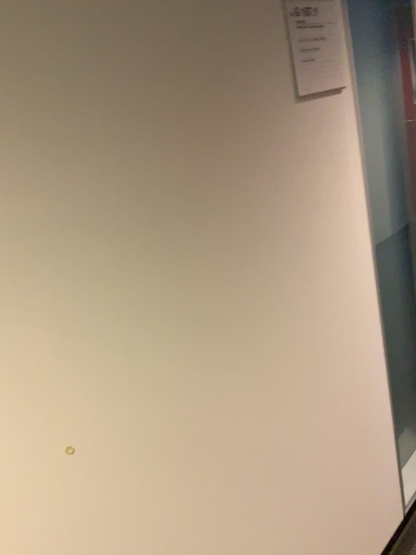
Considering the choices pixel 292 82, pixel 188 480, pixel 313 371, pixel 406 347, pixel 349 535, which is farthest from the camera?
pixel 406 347

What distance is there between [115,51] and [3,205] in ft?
1.04

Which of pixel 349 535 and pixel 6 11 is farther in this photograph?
pixel 349 535

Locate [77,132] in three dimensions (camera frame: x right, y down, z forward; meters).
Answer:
(-0.20, -0.22, 0.77)

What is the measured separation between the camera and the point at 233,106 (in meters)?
1.01

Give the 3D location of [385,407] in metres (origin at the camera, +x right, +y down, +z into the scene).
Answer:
(0.56, 0.41, 1.61)

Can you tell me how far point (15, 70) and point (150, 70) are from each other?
0.81 ft

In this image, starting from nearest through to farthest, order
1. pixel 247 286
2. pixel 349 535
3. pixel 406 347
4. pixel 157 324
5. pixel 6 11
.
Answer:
pixel 6 11, pixel 157 324, pixel 247 286, pixel 349 535, pixel 406 347

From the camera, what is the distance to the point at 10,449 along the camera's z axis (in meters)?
0.72

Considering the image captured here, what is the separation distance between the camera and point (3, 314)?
0.70m

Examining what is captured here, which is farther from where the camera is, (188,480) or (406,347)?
(406,347)

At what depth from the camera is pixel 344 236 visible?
4.49 feet

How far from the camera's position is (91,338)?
81cm

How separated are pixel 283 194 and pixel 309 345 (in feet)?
1.28

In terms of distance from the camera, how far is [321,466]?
1.35 meters

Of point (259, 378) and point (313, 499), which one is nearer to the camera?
point (259, 378)

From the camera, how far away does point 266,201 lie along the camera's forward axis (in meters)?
1.11

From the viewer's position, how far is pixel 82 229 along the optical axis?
78 cm

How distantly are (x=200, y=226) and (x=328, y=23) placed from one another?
665 mm

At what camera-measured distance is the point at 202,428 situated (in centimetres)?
101

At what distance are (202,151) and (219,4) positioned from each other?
29cm

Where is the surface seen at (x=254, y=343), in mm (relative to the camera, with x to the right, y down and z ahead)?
(103, 144, 1110)

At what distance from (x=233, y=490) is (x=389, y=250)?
115cm
